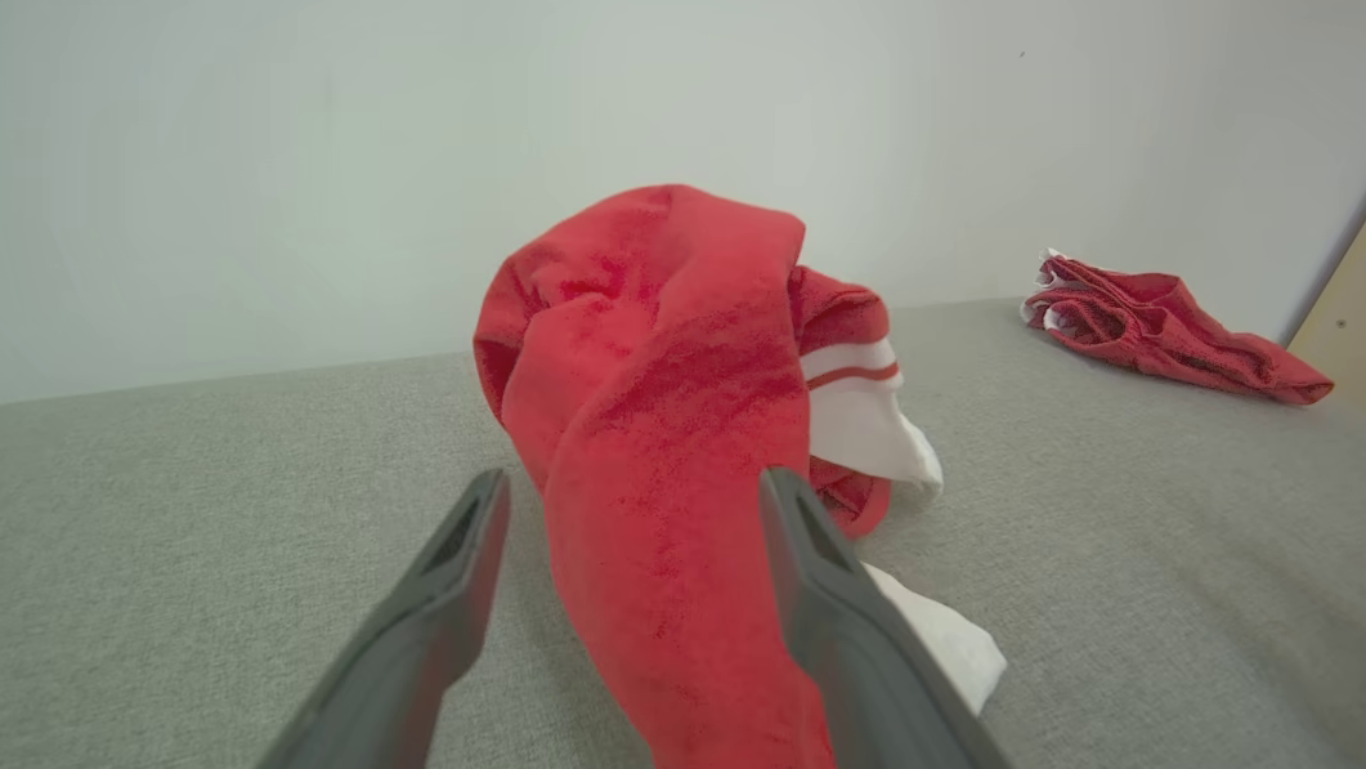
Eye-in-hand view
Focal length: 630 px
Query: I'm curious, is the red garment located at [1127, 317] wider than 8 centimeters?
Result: No
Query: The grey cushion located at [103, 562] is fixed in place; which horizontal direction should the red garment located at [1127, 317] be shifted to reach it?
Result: Left
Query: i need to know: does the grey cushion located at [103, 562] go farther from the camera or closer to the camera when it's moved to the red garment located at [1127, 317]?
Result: Farther
